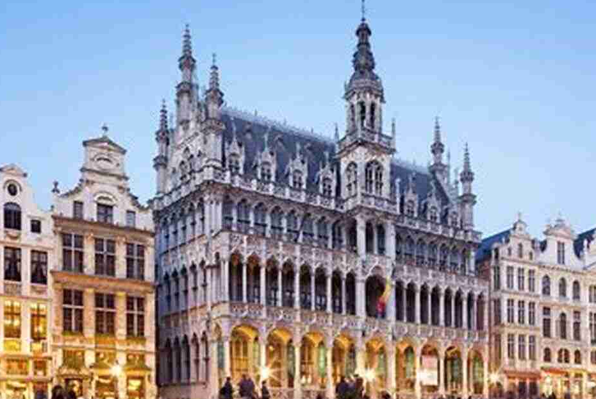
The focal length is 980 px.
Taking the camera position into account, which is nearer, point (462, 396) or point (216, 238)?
point (216, 238)

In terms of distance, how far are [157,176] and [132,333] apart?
15.8 metres

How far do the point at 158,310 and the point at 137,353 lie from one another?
9898mm

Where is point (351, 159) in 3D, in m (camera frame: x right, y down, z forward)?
(4.03, -3.01, 73.72)

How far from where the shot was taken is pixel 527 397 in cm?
7781

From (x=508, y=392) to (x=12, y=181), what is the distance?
3759 centimetres

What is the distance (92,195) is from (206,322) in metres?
11.1

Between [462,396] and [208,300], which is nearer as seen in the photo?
[208,300]

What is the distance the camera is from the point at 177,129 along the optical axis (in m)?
72.2

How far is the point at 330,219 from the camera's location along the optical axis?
238ft

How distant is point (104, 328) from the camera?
6069 centimetres

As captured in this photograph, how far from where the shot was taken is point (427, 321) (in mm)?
77822

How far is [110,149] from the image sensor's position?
63.0 metres

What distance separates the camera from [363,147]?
72.9 meters

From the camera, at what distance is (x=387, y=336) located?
72.8m

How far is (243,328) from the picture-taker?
214 ft

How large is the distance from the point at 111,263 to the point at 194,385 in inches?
403

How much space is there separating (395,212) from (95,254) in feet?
79.3

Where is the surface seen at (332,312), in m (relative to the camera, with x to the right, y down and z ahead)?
(2.44, 8.03, 69.60)

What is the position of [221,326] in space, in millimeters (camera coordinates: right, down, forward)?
(-4874, 8109, 62761)
